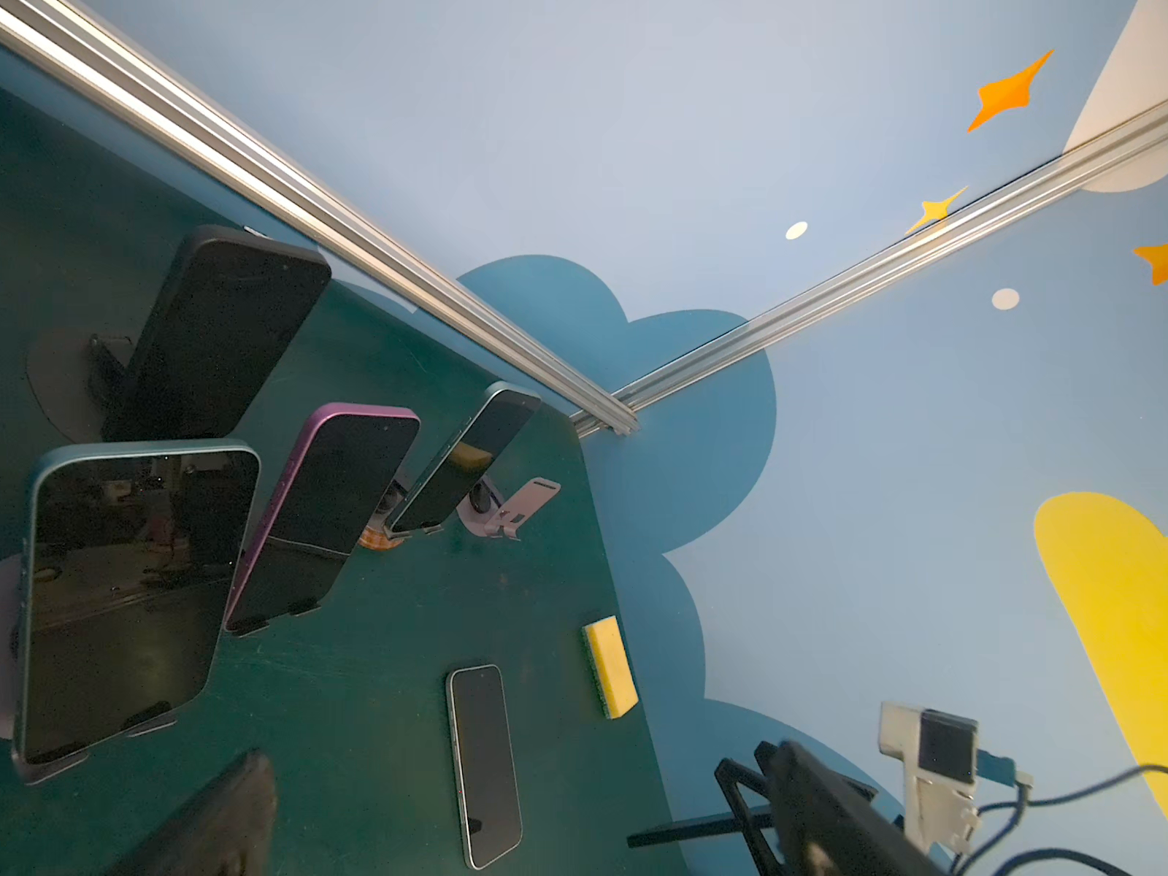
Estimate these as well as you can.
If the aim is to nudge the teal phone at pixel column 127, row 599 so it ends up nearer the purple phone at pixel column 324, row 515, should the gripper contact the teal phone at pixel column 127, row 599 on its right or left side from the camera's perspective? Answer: Left.
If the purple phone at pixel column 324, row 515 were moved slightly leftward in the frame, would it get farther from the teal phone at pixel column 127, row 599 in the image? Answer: No.
